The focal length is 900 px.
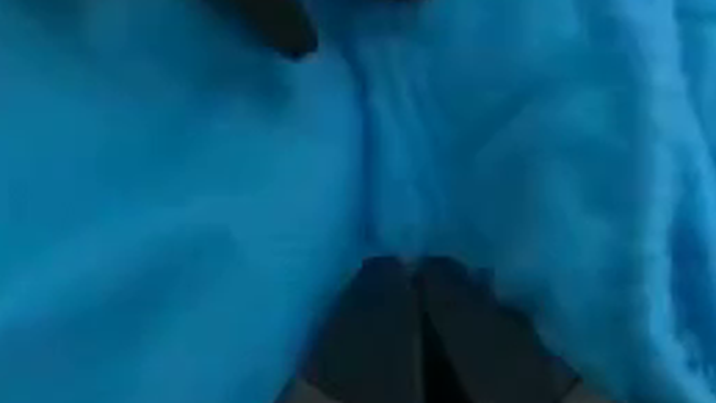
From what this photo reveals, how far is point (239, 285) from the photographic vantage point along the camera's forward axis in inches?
4.45

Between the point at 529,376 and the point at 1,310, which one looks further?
the point at 1,310

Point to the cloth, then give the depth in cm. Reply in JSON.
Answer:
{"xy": [407, 175], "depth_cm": 11.9}

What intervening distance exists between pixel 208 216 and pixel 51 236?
20 mm

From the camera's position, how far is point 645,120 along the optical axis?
11.2 cm

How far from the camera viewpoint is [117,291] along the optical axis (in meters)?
0.112

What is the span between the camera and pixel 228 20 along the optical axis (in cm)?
12.2

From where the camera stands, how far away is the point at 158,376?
111mm

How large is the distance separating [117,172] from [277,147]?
0.070 feet

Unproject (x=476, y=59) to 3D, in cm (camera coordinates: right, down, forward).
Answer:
(1.5, -1.9, 11.8)

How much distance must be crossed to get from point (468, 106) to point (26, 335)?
0.208 feet

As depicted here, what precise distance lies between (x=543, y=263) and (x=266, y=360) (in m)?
0.035

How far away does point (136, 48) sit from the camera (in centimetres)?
12.1

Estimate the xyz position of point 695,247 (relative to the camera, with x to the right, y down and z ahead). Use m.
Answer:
(0.042, 0.006, 0.114)

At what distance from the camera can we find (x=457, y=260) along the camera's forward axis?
0.376 ft

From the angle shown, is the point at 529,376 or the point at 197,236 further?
the point at 197,236

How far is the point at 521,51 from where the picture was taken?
0.382ft
